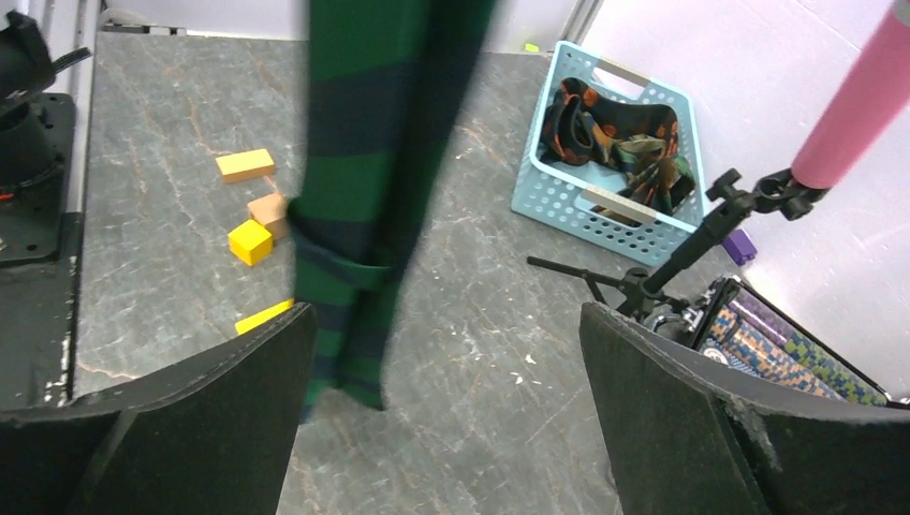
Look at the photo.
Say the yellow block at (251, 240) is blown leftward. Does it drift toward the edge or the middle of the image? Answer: the edge
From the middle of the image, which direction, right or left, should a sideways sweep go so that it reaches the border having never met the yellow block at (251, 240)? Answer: right
